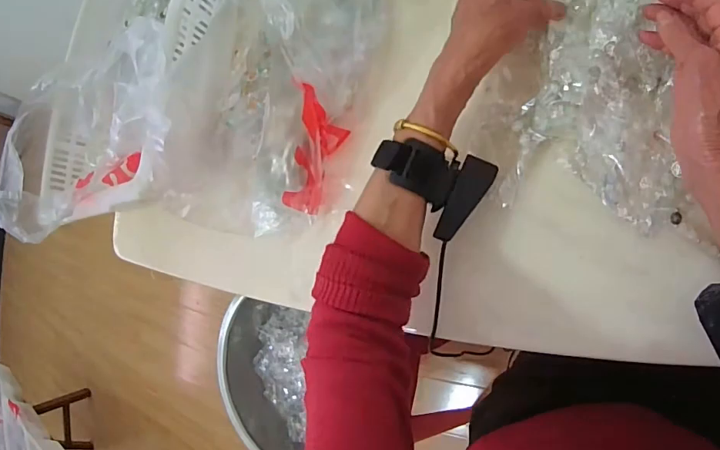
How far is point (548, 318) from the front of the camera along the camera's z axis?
347mm

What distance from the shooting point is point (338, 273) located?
1.074 feet

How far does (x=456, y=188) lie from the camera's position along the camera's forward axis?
1.154 ft

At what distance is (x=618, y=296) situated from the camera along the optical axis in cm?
31.6

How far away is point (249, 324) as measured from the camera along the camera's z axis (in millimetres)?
879

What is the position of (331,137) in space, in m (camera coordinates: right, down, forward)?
(-0.029, -0.087, 0.473)

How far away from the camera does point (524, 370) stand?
0.568 m

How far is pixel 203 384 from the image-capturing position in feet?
5.850

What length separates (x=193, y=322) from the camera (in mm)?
1841

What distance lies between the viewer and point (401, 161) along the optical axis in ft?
1.078

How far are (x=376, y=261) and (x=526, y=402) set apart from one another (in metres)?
0.348

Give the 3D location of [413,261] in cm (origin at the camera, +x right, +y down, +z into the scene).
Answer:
(3.8, 2.7, 34.1)

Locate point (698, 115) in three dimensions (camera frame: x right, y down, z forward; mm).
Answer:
(206, -67, 231)
